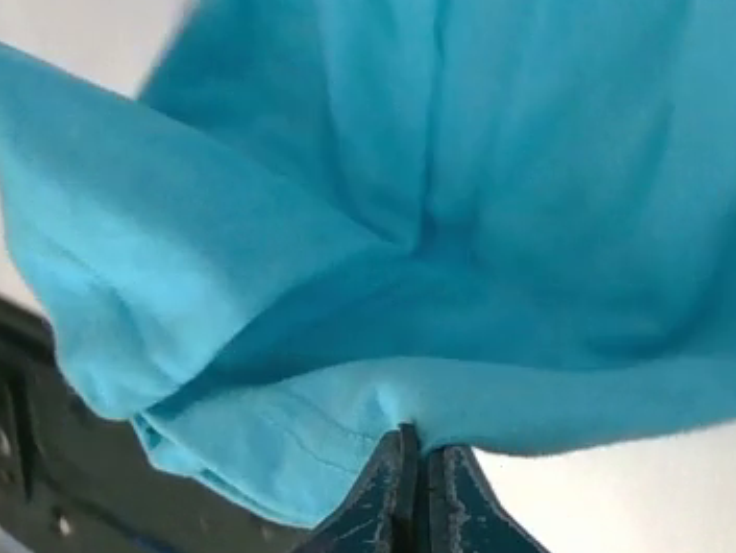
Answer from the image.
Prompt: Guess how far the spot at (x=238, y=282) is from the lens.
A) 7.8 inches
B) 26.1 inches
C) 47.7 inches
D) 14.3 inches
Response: A

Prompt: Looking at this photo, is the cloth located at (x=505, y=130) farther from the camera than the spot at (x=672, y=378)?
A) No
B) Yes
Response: B

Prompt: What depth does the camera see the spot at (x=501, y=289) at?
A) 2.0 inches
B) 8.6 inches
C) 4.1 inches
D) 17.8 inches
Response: B

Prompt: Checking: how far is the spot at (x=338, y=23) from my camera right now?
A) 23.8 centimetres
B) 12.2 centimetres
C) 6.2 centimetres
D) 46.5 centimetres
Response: A

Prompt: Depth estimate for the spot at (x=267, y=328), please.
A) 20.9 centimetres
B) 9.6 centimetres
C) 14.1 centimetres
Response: A

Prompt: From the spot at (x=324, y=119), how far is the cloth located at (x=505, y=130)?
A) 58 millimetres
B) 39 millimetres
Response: A

